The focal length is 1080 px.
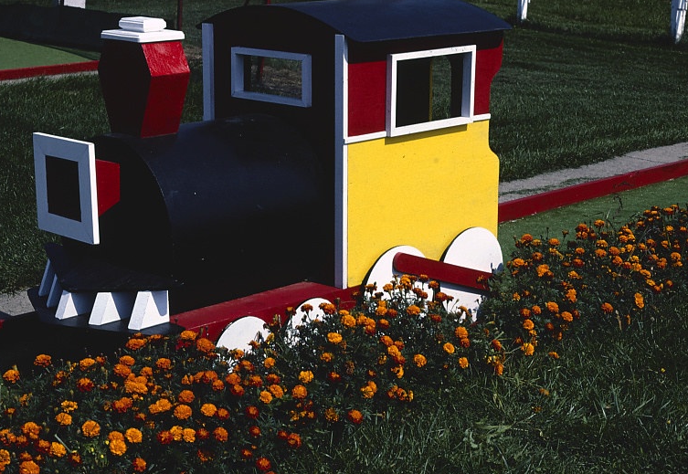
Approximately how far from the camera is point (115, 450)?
344cm

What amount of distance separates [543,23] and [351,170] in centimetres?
1465

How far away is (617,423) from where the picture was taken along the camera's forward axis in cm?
417

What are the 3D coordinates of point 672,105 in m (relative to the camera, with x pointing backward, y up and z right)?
(-12.16, 1.47, 3.66)

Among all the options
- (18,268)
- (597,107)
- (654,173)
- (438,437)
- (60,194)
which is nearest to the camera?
(438,437)

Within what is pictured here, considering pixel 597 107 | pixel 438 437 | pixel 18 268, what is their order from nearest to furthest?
pixel 438 437 < pixel 18 268 < pixel 597 107

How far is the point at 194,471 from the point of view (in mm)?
3645

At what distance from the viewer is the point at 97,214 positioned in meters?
4.45

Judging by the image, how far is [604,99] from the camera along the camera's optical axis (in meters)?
12.5

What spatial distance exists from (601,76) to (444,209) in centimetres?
932

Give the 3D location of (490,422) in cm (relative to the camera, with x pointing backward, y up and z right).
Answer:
(-413, -70, 55)

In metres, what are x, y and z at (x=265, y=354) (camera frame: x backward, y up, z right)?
(-4.40, -0.48, -0.32)

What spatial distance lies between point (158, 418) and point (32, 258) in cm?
297

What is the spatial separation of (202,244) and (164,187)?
308 mm

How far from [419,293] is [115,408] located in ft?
5.28

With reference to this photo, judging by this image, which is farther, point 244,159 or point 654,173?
point 654,173

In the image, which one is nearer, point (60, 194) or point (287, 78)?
point (60, 194)

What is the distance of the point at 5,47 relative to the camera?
14783 millimetres

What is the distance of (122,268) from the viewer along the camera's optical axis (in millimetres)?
4668

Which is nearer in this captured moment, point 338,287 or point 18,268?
point 338,287

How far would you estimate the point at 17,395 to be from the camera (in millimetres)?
4077

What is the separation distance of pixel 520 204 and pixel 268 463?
15.0 ft

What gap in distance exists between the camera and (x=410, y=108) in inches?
234
